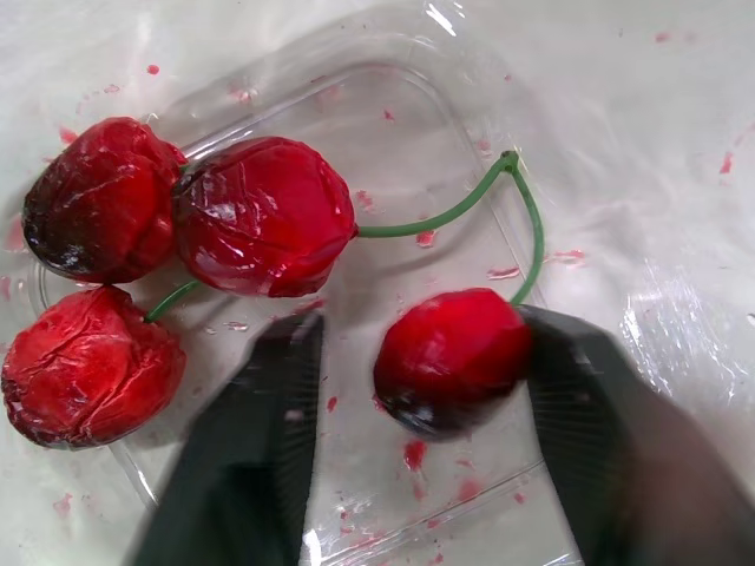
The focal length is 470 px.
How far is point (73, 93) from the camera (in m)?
0.110
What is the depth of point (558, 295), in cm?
10.9
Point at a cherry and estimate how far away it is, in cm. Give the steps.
Location: (454, 353)
Endpoints: (392, 417), (507, 302)
Span in pixels = sqrt((507 - 392)**2 + (417 - 302)**2) = 163 px
Actual span ~ 3.0 cm
Depth = focal length * actual span / span in pixels = 470 * 3.0 / 163 = 8.7 cm
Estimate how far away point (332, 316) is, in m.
0.109
